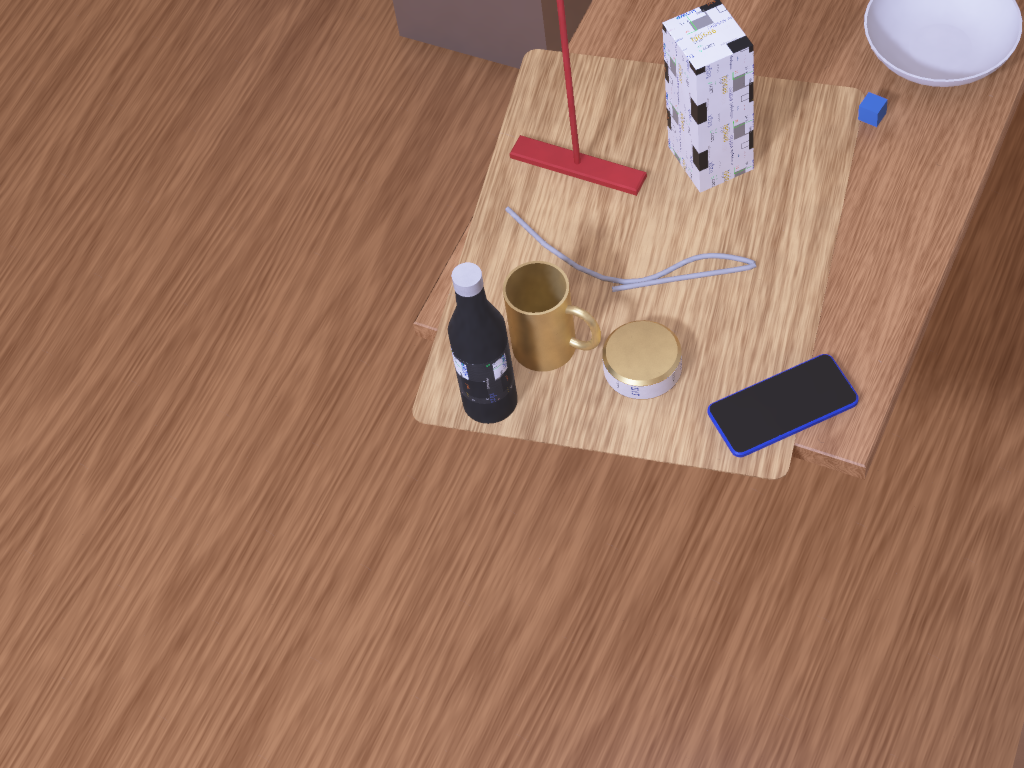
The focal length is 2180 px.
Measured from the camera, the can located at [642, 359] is 2.32 meters away.
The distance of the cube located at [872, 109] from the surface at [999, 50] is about 0.18 meters.
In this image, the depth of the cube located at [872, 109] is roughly 2.50 meters.
